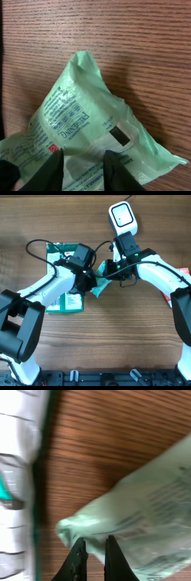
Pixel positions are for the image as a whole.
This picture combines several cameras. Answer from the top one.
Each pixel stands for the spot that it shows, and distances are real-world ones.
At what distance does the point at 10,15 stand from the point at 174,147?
0.151 m

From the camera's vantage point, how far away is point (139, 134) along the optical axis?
9.4cm

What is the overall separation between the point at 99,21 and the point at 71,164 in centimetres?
8.7

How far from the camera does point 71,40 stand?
11.6 cm

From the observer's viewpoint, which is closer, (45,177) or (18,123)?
(45,177)

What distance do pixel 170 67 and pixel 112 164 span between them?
6.0cm

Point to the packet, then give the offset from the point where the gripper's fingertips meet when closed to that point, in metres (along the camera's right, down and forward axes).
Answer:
(80,106), offset (-0.001, -0.029, -0.006)

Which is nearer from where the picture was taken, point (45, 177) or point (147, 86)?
point (45, 177)

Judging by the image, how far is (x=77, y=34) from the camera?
0.372 ft

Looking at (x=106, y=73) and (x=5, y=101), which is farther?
(x=5, y=101)

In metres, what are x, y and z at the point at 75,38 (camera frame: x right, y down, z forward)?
(-0.013, -0.038, 0.114)

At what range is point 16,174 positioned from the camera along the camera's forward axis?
130 mm

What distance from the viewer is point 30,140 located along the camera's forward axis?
11.5 cm

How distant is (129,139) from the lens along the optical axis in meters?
0.090

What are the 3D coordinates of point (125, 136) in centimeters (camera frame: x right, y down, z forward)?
(1.5, 2.1, 8.9)

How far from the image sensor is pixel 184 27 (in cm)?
9.1

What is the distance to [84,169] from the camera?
98 millimetres
